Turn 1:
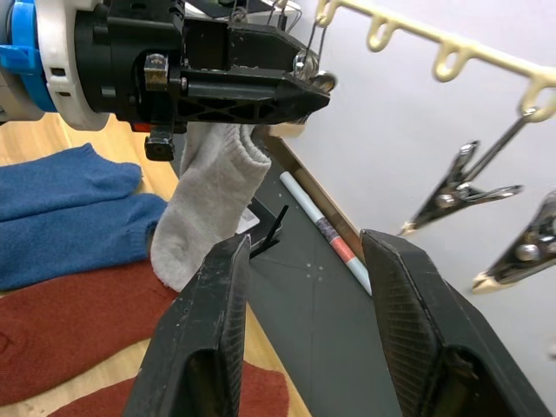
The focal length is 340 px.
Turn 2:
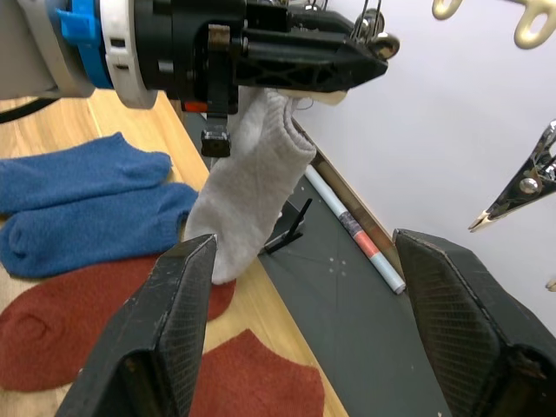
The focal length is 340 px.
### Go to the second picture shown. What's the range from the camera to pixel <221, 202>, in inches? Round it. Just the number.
10

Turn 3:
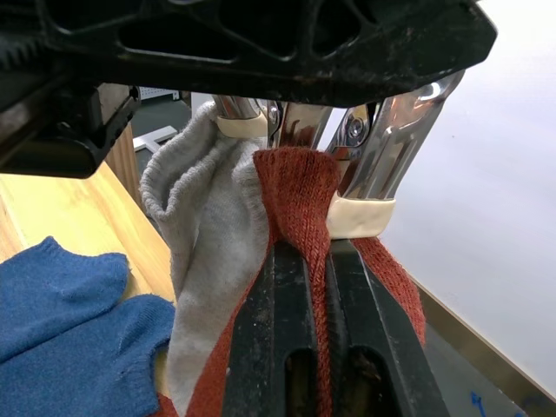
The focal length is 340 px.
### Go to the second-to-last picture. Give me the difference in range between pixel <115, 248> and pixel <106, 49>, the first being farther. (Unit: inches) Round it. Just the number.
7

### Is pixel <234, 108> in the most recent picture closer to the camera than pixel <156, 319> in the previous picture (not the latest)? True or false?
False.

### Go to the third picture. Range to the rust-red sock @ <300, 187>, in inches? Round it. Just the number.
3

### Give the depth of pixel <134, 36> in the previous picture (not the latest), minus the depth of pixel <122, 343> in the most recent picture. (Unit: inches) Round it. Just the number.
-4

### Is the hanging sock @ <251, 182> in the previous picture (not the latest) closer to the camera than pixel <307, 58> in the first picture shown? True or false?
False.

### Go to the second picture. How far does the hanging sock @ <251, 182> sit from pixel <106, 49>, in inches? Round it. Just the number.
5

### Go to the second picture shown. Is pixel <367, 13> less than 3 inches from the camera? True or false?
False.

